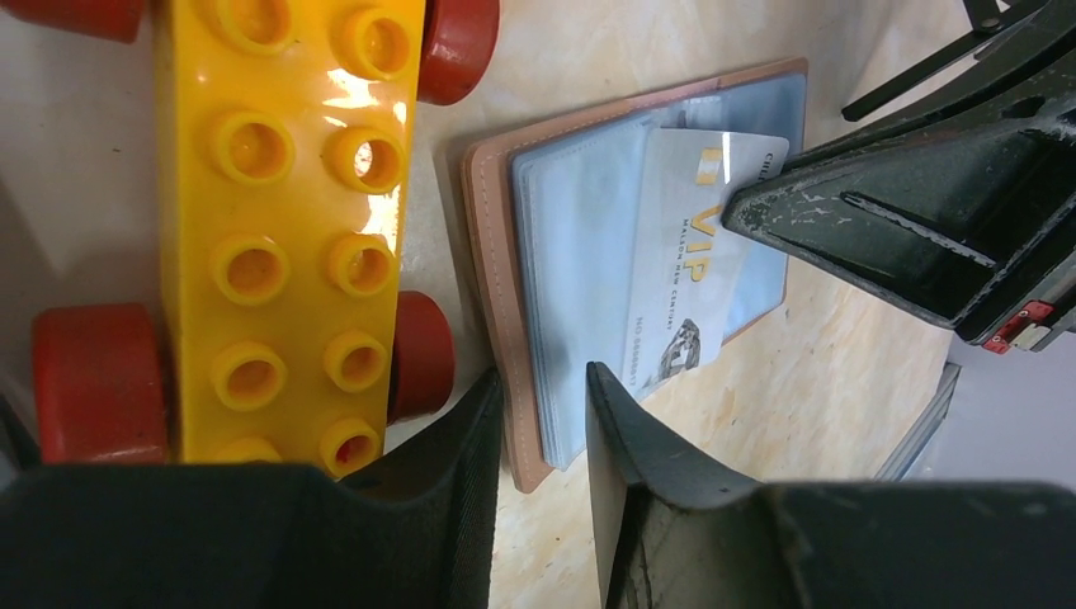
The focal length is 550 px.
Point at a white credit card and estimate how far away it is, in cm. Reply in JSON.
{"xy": [704, 164], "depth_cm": 17.0}
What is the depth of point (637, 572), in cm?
7.2
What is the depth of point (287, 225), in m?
0.077
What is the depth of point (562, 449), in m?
0.166
